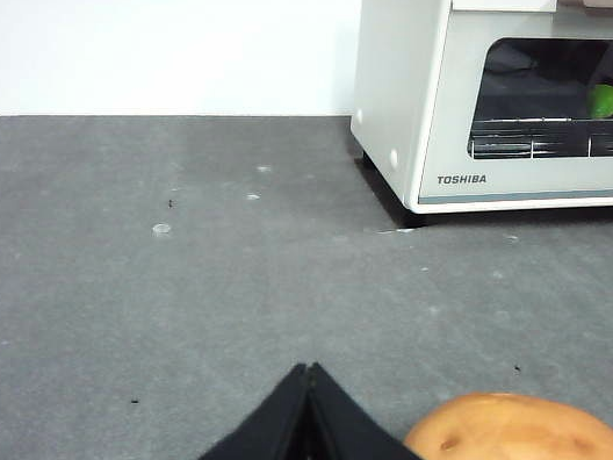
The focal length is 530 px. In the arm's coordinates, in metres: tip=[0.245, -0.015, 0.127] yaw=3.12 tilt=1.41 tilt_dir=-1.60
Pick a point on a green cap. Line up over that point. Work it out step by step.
Green cap: pixel (604, 101)
Spot straight below the gripper: below the image
Offset right in the image ~ 0.222 m
Offset up in the image ~ 0.321 m
Image right, in the arm's axes = (cos(yaw), sin(yaw)) = (cos(3.12), sin(3.12)) = (-1.000, 0.022)
Image up, in the arm's axes = (-sin(yaw), cos(yaw)) = (-0.022, -1.000)
Move = offset right * image right + offset up * image up = 0.222 * (-1.000, 0.022) + 0.321 * (-0.022, -1.000) = (-0.229, -0.316) m
New position = tip + move = (0.245, -0.015) + (-0.229, -0.316) = (0.016, -0.331) m
Length of the move = sqrt((-0.229)**2 + (-0.316)**2) = 0.390 m
Lined up before the move (within 0.02 m)? 0.390 >= 0.02, so no
